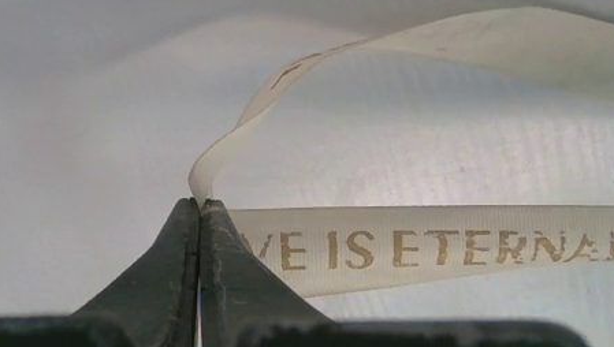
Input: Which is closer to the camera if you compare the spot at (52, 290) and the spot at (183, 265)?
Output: The spot at (183, 265)
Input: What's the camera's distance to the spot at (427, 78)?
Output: 20.5 centimetres
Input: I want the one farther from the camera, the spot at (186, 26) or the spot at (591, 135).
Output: The spot at (591, 135)
